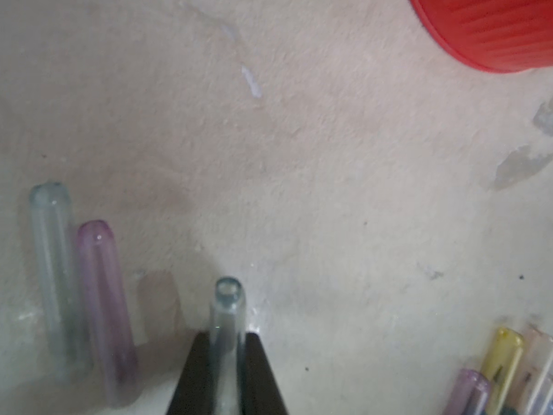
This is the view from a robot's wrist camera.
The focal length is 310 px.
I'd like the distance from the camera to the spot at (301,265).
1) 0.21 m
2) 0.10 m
2

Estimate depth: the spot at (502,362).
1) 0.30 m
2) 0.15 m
2

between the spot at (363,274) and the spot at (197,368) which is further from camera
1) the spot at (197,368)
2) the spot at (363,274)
2

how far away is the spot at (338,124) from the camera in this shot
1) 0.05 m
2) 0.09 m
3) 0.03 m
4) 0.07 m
2

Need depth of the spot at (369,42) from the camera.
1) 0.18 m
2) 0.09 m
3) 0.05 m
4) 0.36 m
2

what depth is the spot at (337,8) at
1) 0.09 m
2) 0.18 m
1

